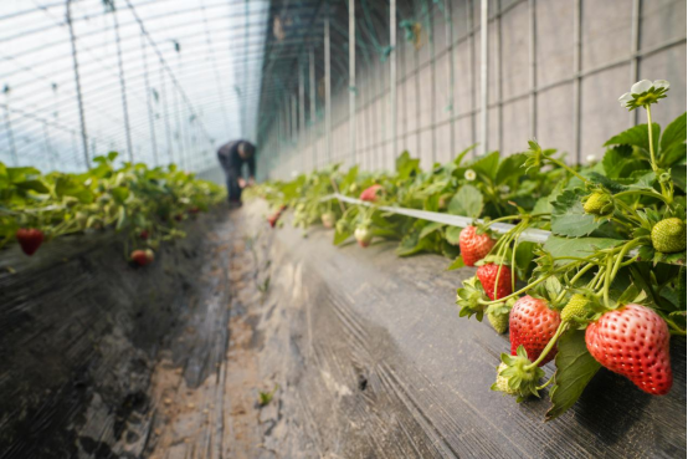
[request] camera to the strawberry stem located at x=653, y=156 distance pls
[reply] 29cm
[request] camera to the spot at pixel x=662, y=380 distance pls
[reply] 22cm
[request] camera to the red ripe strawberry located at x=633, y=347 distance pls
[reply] 21cm
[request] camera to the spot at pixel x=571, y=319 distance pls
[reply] 23cm
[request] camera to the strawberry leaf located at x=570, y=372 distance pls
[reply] 24cm
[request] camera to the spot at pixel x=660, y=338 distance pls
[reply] 21cm
